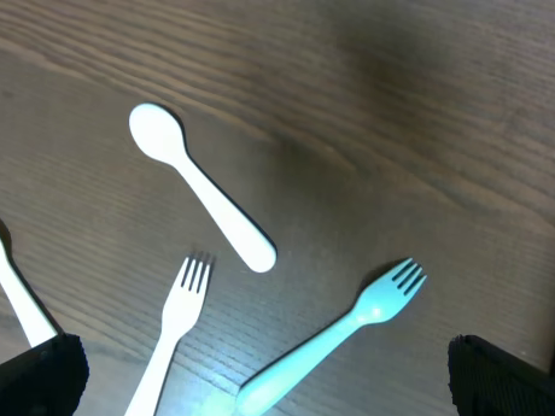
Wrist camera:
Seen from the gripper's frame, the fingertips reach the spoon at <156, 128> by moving 8 centimeters to the left, 0 centimeters up and 23 centimeters forward.
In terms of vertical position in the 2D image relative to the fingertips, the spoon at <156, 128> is further up.
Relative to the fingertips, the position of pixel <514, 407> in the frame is lower.
